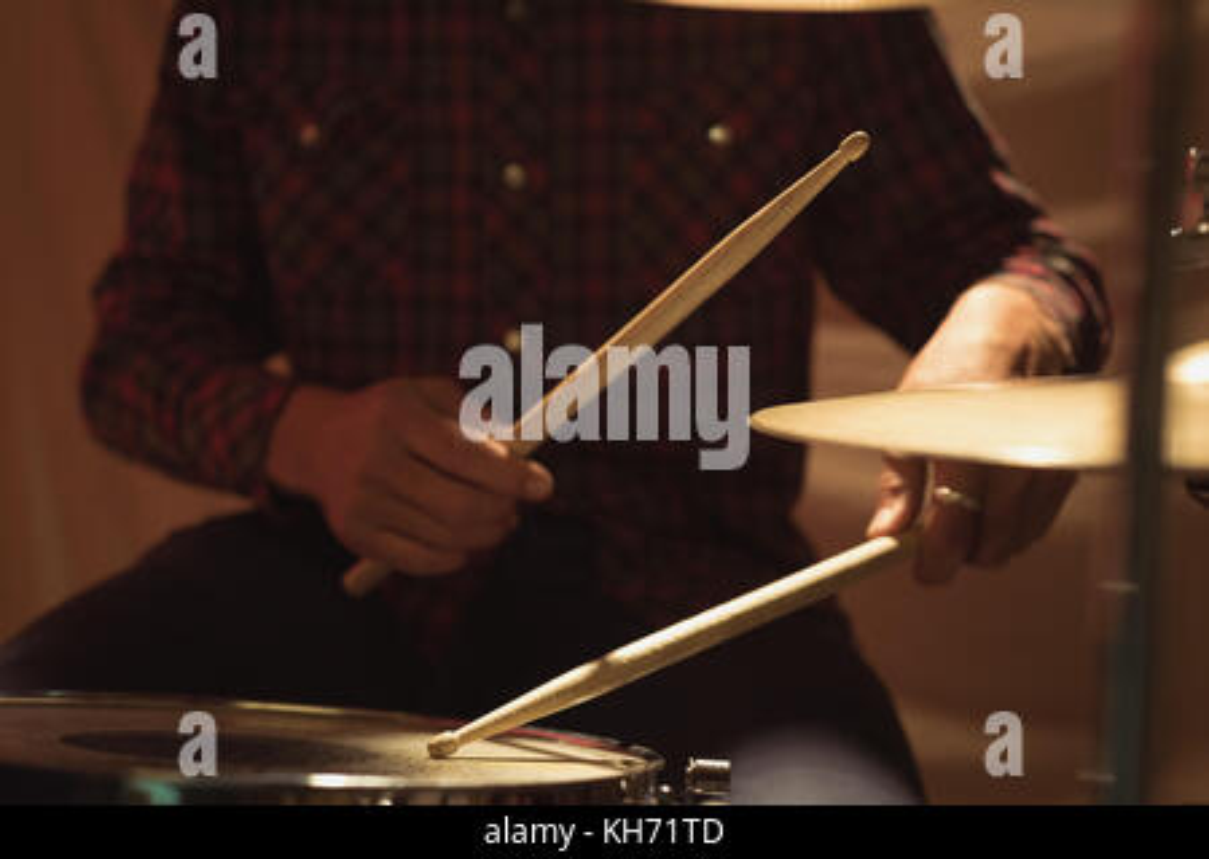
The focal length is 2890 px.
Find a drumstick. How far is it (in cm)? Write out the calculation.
Pixel: (662, 315)
Edges: (345, 589), (866, 138)
Size in pixels = √((866 − 345)² + (589 − 138)²) = 689 px
Physical size ≈ 37.0 cm
Distance = focal length × physical size / size in pixels = 2890 × 37.0 / 689 = 155.2 cm
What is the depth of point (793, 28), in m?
1.875
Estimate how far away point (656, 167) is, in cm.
187.5
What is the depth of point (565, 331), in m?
1.875
